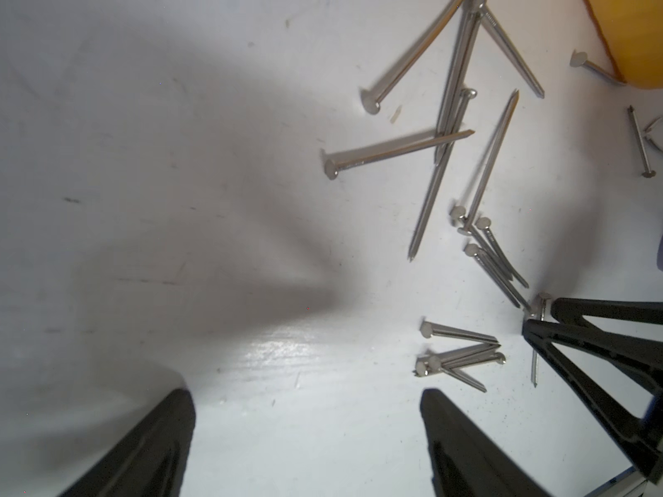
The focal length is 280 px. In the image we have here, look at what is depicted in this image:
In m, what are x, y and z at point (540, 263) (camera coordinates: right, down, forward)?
(0.137, 0.009, 0.197)

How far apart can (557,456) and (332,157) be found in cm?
36.4

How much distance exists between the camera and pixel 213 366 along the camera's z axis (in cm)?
9.6

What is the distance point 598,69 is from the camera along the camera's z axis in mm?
178

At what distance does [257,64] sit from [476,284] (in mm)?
151

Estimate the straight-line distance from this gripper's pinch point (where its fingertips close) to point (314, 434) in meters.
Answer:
0.043

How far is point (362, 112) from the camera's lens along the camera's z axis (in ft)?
0.348

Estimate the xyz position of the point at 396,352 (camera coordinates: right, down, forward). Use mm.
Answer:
(32, 49, 143)

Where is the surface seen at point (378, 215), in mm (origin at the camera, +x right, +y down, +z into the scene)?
(19, -13, 120)

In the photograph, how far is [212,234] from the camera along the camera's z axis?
87mm

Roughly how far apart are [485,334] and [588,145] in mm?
138

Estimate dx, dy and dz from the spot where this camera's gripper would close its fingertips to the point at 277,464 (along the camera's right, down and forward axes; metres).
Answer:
(-0.015, 0.038, 0.024)

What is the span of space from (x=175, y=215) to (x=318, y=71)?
6.5cm

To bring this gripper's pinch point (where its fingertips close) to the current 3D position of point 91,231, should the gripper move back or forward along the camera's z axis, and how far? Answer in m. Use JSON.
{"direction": "back", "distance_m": 0.025}

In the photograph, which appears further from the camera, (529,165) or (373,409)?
(529,165)

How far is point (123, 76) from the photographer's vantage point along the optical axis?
0.222ft

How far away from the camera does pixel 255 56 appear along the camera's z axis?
0.272ft

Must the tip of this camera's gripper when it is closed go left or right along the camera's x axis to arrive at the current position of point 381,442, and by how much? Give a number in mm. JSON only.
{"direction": "right", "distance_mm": 34}

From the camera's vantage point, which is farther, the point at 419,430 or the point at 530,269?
the point at 530,269

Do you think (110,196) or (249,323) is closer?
(110,196)

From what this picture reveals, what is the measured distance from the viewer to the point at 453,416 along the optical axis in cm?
8.1

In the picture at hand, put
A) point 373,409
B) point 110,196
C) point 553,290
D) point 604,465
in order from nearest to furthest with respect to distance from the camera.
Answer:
point 110,196
point 373,409
point 553,290
point 604,465

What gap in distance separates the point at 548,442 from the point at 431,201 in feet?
0.902

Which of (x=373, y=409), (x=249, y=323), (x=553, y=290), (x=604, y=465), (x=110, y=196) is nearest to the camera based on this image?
(x=110, y=196)

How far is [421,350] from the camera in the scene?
15.3 centimetres

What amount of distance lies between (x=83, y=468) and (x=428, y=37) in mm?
186

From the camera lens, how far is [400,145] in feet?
0.388
